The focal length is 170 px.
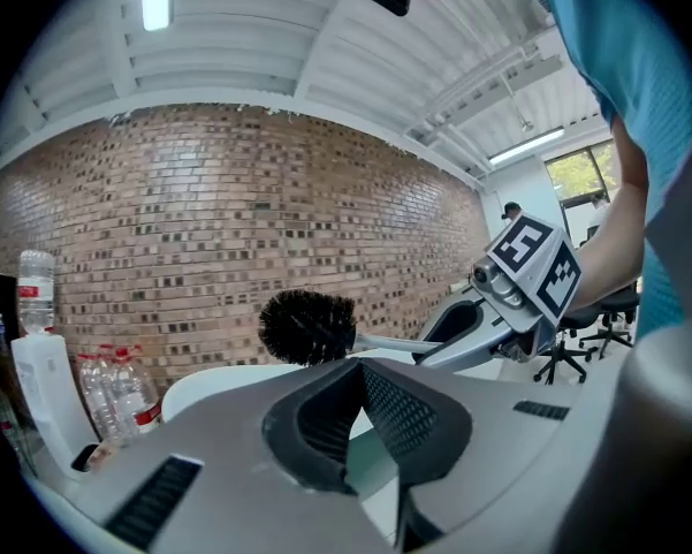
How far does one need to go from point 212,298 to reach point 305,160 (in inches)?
44.21

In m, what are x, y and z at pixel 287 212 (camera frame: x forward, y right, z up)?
(1.061, -0.386, 0.416)

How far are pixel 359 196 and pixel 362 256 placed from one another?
0.51 metres

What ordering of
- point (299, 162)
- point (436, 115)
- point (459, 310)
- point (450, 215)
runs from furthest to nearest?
point (450, 215) → point (436, 115) → point (299, 162) → point (459, 310)

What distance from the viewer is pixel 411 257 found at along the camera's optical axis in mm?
1561

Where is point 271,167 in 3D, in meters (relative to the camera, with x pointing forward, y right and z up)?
(1.016, -0.522, 0.741)

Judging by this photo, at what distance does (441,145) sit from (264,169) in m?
2.65

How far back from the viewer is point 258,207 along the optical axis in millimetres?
978

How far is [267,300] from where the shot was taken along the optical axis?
98.1 cm

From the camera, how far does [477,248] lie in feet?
7.67

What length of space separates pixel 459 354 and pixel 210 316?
3.628 ft

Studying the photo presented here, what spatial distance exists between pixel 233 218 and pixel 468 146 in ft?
10.22

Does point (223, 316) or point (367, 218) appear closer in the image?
point (223, 316)

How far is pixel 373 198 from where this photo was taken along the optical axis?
139.9 cm

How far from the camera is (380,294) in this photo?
135.7 cm

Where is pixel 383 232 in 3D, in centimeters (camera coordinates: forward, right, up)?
(142.3, 32.3, 38.3)

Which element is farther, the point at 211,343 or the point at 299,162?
the point at 299,162

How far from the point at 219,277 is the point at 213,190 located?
20.94 inches

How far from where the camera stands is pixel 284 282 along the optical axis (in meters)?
1.03

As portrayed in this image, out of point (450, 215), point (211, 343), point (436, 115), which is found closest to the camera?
point (211, 343)

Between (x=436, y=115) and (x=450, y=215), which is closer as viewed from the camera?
(x=436, y=115)

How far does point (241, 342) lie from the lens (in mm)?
889

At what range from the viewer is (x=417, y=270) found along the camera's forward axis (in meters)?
1.58
